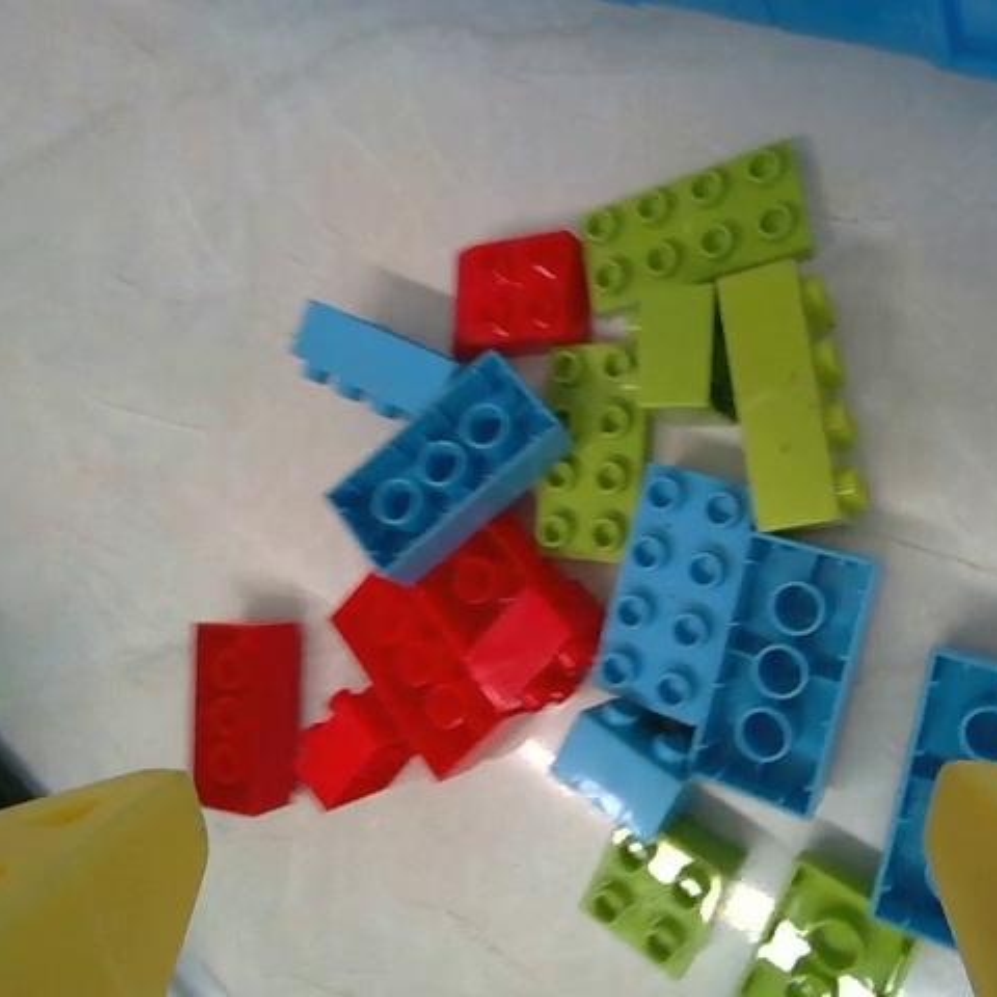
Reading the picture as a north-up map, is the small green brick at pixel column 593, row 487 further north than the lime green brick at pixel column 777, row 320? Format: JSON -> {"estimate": "no"}
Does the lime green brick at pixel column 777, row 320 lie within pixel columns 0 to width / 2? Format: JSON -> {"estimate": "no"}
